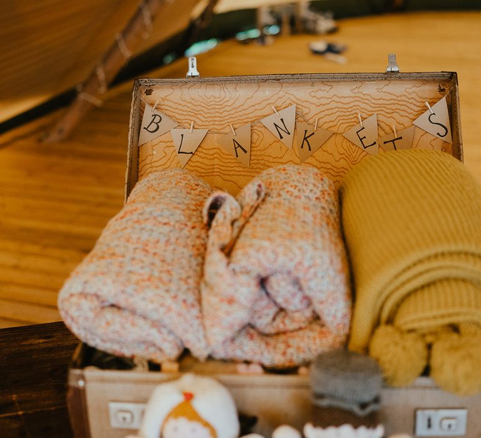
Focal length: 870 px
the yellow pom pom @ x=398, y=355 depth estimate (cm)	118.7
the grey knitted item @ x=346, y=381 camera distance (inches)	45.4
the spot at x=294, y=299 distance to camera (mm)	1263
